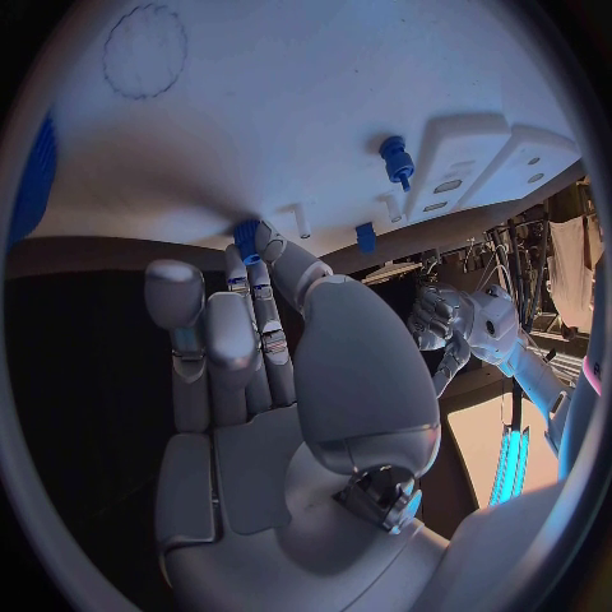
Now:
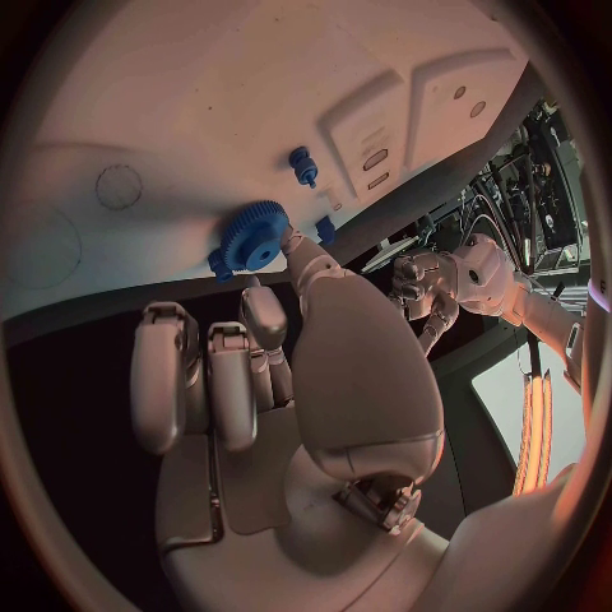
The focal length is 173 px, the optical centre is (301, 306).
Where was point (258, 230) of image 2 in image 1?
moved
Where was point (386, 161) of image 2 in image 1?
[453, 191]
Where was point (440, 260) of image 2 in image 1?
[461, 301]
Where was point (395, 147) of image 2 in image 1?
[467, 182]
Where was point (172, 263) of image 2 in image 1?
[186, 221]
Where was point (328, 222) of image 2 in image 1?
[370, 229]
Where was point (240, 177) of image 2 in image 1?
[325, 135]
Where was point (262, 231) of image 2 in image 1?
moved
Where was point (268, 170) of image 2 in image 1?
[358, 144]
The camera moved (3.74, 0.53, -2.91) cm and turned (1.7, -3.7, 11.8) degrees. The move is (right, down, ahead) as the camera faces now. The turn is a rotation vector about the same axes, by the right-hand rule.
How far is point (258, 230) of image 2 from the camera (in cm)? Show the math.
In image 1: it moved, so can't triangulate
Depth ≈ 12.2 cm
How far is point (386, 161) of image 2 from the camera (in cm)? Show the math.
In image 1: (453, 191)
Lens distortion: too large to triangulate
Depth ≈ 12.0 cm
